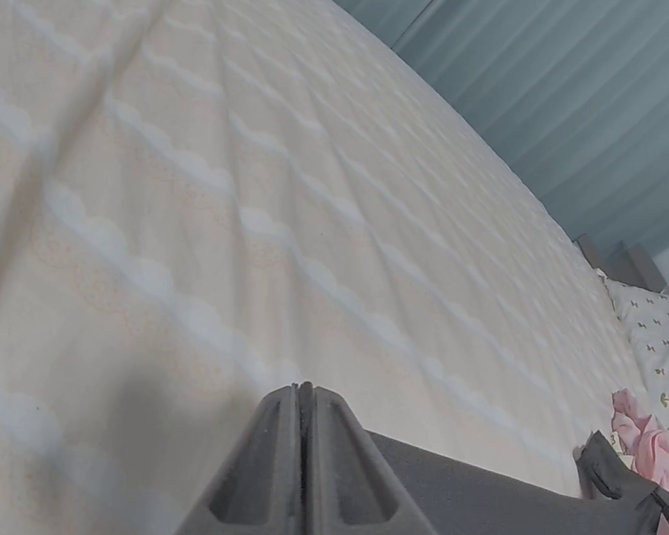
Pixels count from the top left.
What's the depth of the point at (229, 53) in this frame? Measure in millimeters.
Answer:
approx. 283 millimeters
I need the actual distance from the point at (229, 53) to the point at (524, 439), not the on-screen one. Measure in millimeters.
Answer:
approx. 469 millimeters
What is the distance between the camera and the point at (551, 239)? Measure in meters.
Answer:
approx. 0.838 meters
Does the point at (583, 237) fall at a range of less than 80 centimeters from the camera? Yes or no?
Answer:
no
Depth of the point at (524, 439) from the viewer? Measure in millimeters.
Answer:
approx. 270 millimeters
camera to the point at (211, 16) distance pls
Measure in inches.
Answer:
approx. 11.9 inches
